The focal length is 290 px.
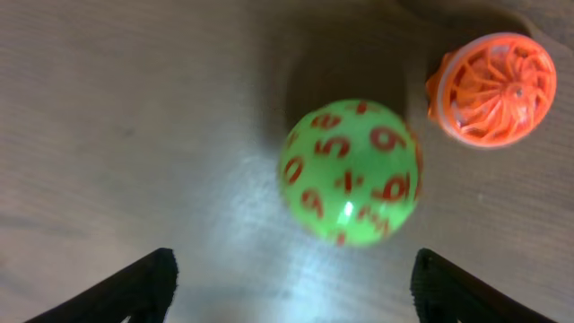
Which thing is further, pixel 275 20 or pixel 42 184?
pixel 42 184

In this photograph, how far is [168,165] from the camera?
0.591ft

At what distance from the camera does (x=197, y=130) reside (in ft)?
0.568

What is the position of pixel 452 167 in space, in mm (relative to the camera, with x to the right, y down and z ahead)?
(94, 3, 166)

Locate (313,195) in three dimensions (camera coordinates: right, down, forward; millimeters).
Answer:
(9, 13, 111)

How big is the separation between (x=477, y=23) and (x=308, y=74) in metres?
0.090

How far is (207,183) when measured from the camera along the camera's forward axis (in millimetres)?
181

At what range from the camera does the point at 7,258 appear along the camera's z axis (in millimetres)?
208

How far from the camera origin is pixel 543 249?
0.571 feet

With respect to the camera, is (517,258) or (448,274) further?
(517,258)

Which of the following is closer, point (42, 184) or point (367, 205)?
point (367, 205)

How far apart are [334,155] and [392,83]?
7.6cm

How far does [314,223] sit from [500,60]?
111 millimetres

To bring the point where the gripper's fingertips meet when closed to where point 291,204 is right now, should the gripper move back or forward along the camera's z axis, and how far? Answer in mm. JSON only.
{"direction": "forward", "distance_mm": 28}

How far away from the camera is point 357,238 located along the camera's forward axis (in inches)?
4.48

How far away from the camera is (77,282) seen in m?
0.208

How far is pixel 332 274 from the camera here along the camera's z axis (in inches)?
7.45

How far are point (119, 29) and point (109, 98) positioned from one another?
0.131ft

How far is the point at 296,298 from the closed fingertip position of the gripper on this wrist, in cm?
11.6

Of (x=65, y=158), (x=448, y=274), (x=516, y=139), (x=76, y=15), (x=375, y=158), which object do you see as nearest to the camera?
(x=448, y=274)

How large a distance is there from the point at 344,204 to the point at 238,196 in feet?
0.300

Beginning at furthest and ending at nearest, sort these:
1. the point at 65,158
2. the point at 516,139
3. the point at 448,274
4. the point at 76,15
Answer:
1. the point at 65,158
2. the point at 76,15
3. the point at 516,139
4. the point at 448,274

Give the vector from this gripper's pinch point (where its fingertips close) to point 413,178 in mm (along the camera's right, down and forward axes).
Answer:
(48, -28, 15)

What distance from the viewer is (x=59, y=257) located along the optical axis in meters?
0.204

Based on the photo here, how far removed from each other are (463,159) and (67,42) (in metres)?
0.237

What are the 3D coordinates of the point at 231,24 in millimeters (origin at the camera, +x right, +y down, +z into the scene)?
(-31, -74, 157)

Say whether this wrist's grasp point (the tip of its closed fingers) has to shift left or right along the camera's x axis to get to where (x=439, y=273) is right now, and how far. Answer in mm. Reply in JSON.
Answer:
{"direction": "right", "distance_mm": 41}
